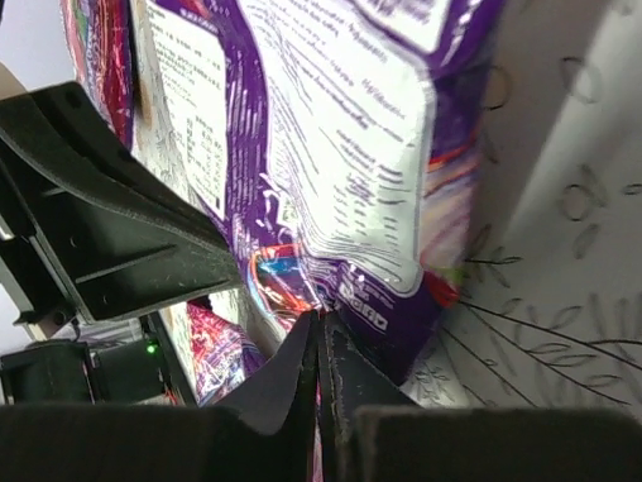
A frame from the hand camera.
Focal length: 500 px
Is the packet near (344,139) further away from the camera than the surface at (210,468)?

yep

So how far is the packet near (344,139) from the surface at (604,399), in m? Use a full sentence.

The distance of the packet near (344,139) from the surface at (604,399) is about 0.066 metres.

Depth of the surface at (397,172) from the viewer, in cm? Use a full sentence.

The range from the camera to the surface at (397,172) is 8.9 centimetres.

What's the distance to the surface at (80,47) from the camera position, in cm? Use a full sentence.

From the lens, the surface at (80,47) is about 35.1 centimetres away.

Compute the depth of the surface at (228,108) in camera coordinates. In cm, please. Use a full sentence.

The camera sees the surface at (228,108) at a depth of 13.4 centimetres.

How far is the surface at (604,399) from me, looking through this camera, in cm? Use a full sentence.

The surface at (604,399) has a depth from the camera of 8.5 centimetres.

